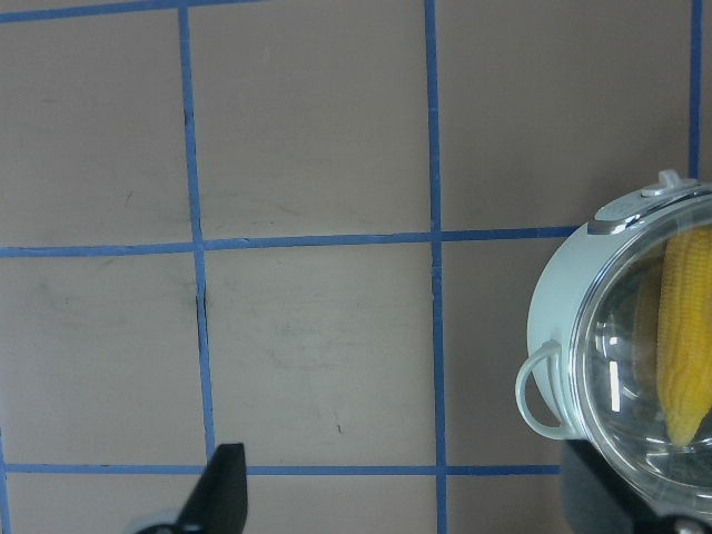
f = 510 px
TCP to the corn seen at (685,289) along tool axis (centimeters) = 25
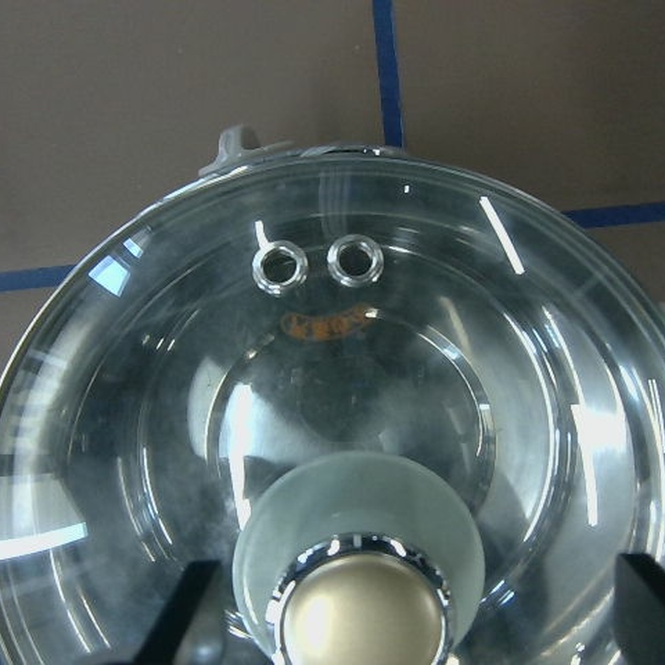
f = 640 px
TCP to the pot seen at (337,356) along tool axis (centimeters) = 9
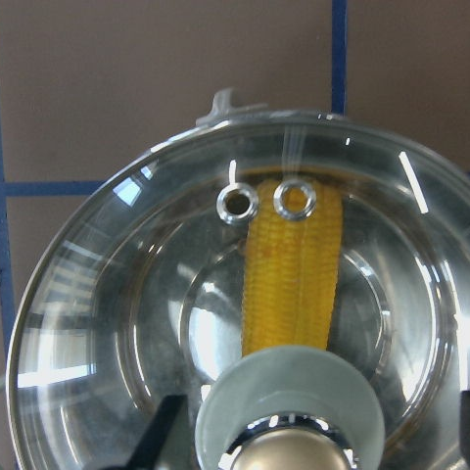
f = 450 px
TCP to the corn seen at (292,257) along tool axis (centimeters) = 8
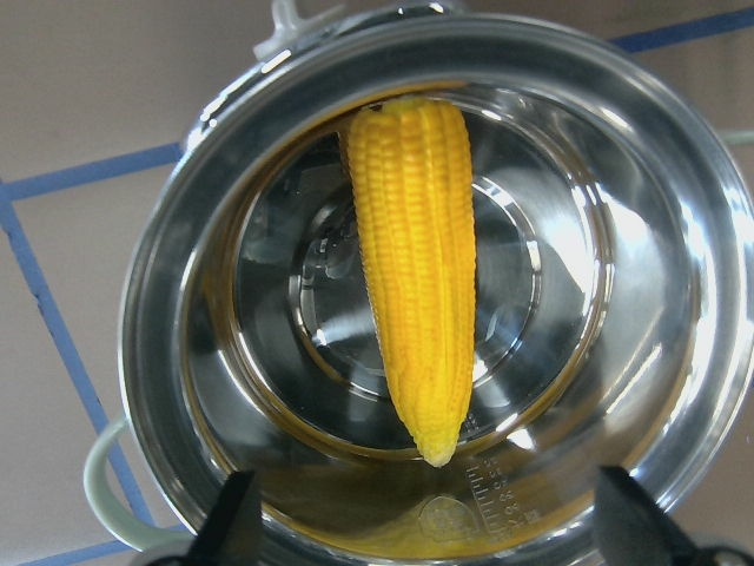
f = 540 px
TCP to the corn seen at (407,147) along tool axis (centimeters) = 6
